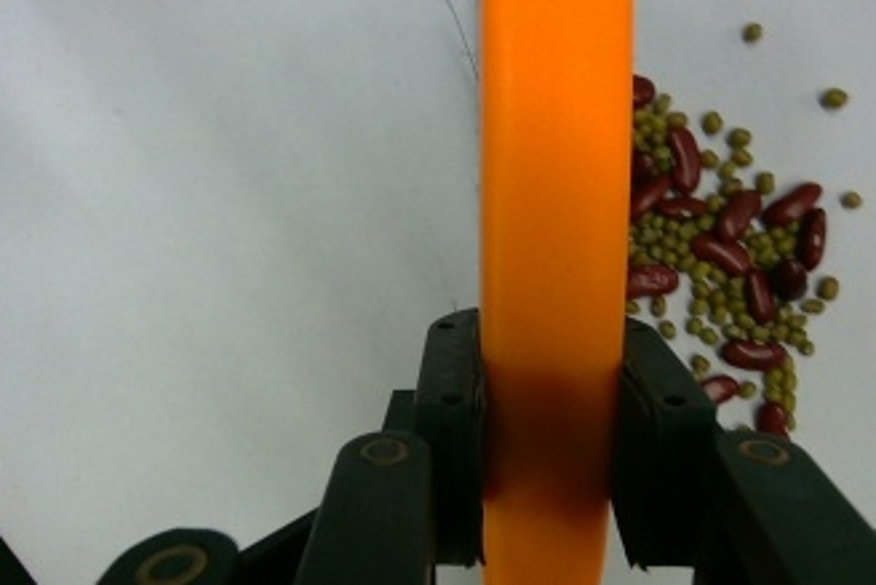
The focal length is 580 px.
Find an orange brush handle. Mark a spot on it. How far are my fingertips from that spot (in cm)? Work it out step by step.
Where the fingertips would meet: pixel (530, 354), depth ≈ 11.2 cm
Orange brush handle: pixel (554, 44), depth ≈ 7.4 cm
Ahead = object depth - fingertip depth = 7.4 - 11.2 = -3.8 cm
Right of the fingertips ≈ 0.0 cm
Down from the fingertips ≈ -4.2 cm
Total distance = √(ahead² + right² + down²) = √((-3.8)² + 0.0² + (-4.2)²) = 5.7 cm
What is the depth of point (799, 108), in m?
0.142
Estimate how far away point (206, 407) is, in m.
0.170
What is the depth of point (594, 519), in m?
0.086
